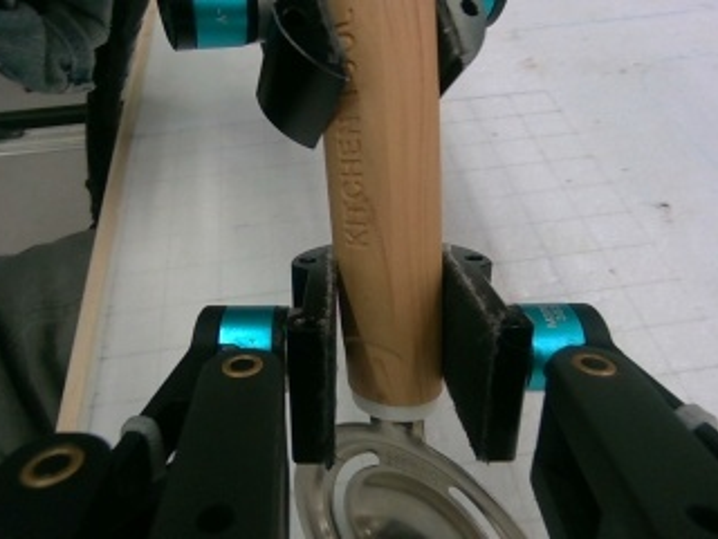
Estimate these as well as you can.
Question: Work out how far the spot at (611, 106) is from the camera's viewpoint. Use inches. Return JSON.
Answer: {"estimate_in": 11.2}

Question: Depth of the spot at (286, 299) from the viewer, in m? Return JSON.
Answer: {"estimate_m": 0.203}

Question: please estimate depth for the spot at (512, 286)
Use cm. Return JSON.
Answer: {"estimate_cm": 20.7}

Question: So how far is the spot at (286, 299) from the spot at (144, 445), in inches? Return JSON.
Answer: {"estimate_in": 5.6}

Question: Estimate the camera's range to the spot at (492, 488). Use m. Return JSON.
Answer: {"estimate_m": 0.159}

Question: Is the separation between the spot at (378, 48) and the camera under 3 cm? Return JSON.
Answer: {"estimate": false}

